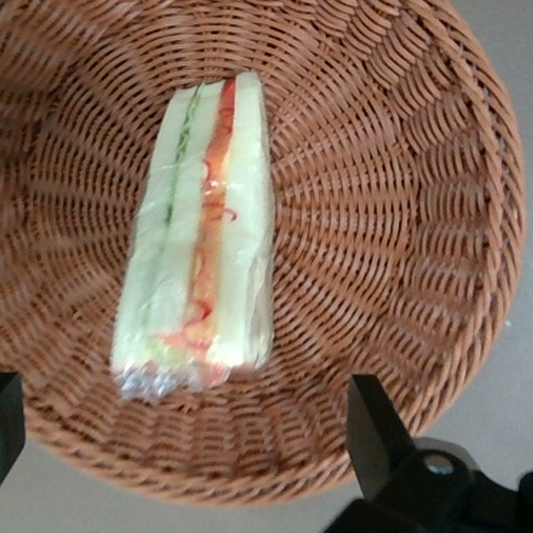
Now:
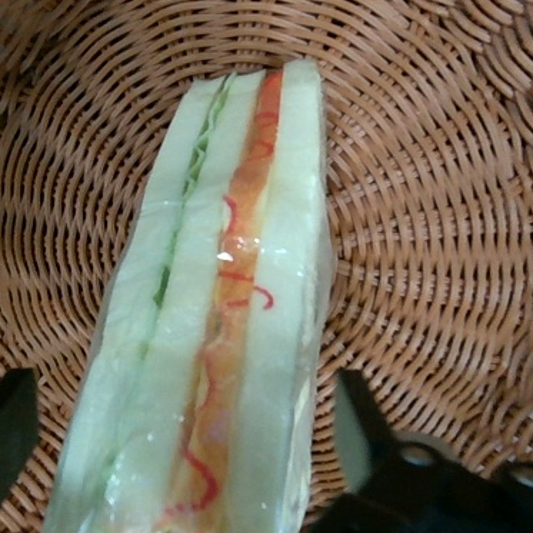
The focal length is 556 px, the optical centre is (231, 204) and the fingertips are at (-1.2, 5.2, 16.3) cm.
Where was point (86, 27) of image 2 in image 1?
[97, 56]
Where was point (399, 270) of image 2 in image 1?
[323, 210]
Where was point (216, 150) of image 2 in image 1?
[195, 133]
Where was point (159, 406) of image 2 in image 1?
[173, 275]
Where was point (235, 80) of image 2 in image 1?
[204, 88]
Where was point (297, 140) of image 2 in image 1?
[247, 123]
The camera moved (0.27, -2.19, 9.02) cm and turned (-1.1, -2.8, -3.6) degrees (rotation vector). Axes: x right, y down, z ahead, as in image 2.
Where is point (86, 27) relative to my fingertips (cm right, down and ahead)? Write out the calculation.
Match in image 1: (97, 56)
Lens distortion: small
Corrected for the turn = (97, 56) rotated by (1.1, 2.8, 3.6) degrees = (135, 39)
Parallax in x = 135 − 86 = 49 px
Pixels from centre = 135 − 231 = -96 px
Depth = (focal length × move right − pixels from centre × move ahead) / parallax = (556 × 0.27 − (-96) × 9.02) / 49 = (150.12 − (-865.92)) / 49 = 1016.04 / 49 = 20.7 cm
Right of the camera = (x − centre x) × depth / focal length = (86 − 231) × 20.7 / 556 = -5.4 cm
Down from the camera = (y − centre y) × depth / focal length = (27 − 204) × 20.7 / 556 = -6.6 cm
From the fingertips = (right, down, depth) − fingertips = (-5.4, -6.6, 20.7) − (-1.2, 5.2, 16.3) = (-4.2, -11.8, 4.4) cm
Between the fingers? no
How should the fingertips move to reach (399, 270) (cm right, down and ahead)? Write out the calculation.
Match in image 1: (323, 210)
Lens distortion: small
Corrected for the turn = (323, 210) rotated by (1.1, 2.8, 3.6) degrees = (351, 206)
Parallax in y = 206 − 270 = -64 px
Pixels from centre = 206 − 204 = 2 px
Depth = (focal length × move down − pixels from centre × move ahead) / parallax = (556 × (-2.19) − 2 × 9.02) / (-64) = (-1217.64 − 18.04) / (-64) = -1235.68 / (-64) = 19.3 cm
Right of the camera = (x − centre x) × depth / focal length = (399 − 231) × 19.3 / 556 = 5.8 cm
Down from the camera = (y − centre y) × depth / focal length = (270 − 204) × 19.3 / 556 = 2.3 cm
From the fingertips = (right, down, depth) − fingertips = (5.8, 2.3, 19.3) − (-1.2, 5.2, 16.3) = (7.0, -2.9, 3.0) cm
Between the fingers? no
